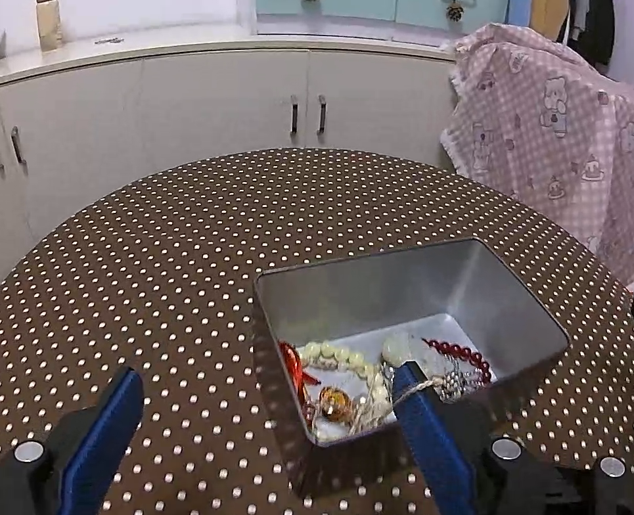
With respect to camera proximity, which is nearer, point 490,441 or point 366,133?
point 490,441

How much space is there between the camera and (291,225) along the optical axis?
34.1cm

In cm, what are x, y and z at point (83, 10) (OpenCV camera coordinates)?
(-70.7, -79.4, 94.6)

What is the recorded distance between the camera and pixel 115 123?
809 millimetres

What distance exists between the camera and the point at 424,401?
0.314 ft

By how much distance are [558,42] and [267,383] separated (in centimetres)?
131.5

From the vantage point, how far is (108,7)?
0.97m

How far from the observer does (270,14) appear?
846 mm

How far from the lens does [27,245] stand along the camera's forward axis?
91.3cm

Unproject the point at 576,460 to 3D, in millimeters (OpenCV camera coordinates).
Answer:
(160, 118, 184)

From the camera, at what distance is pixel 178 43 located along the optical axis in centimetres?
77.6

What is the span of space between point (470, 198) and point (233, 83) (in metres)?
0.64

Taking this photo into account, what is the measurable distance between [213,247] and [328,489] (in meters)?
0.20

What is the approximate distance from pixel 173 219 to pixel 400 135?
83.6 cm

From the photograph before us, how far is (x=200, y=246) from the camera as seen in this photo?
0.31m

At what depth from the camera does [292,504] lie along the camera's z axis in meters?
0.16

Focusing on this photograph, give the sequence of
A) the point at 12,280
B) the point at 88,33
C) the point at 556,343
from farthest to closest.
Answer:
the point at 88,33, the point at 12,280, the point at 556,343

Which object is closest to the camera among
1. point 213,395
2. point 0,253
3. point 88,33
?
point 213,395

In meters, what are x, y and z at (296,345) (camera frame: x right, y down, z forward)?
(-0.011, 0.051, 0.233)

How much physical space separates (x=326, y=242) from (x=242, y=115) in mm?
674

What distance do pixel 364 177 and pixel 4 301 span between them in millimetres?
356

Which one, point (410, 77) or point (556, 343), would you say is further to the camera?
point (410, 77)

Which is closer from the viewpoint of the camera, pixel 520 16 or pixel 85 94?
pixel 85 94
